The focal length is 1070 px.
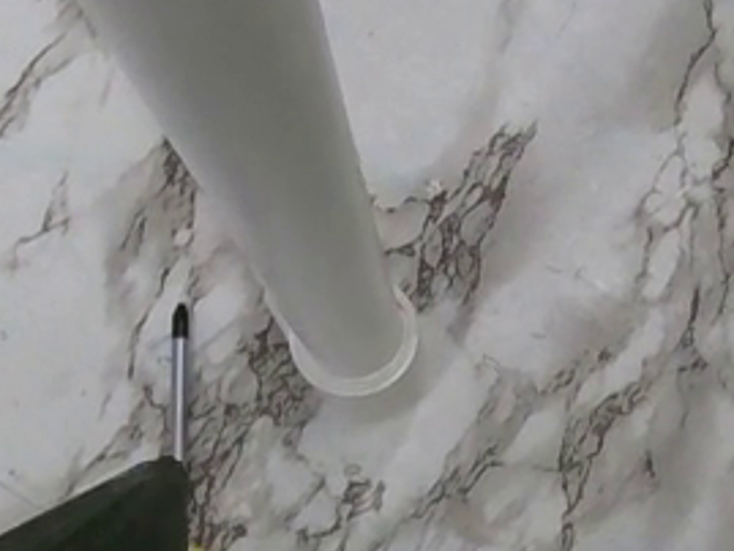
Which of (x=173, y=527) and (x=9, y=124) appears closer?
(x=173, y=527)

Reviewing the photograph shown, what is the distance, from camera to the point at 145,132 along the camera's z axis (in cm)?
36.1

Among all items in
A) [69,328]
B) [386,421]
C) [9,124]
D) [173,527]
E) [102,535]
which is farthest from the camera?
[9,124]

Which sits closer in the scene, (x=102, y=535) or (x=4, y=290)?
(x=102, y=535)

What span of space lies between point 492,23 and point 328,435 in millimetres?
145

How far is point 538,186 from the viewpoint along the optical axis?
0.34 meters

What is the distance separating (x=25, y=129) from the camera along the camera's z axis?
1.201 ft

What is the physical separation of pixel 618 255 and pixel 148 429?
15.2 cm

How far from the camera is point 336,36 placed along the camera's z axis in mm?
363

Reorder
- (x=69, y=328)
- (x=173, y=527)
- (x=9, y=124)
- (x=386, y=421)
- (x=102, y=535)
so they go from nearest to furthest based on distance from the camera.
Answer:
(x=102, y=535) < (x=173, y=527) < (x=386, y=421) < (x=69, y=328) < (x=9, y=124)

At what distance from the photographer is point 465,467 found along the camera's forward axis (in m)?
0.32

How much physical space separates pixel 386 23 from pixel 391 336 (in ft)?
0.46

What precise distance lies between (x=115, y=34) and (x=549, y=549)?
0.23 m

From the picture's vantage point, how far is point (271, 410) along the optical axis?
1.079 ft

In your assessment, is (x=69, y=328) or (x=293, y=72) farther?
(x=69, y=328)

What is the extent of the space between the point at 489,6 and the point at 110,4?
0.26 metres

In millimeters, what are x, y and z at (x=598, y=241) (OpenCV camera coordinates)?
(73, -11, 332)

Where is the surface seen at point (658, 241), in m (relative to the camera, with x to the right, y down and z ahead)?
(0.092, -0.011, 0.330)

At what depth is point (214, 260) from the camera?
345 millimetres

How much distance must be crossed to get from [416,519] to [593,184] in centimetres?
11.9

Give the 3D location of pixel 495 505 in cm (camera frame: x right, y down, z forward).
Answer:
(3.8, 6.8, 31.2)

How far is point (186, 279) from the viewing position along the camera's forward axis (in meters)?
0.34

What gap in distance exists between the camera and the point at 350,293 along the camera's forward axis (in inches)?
8.60
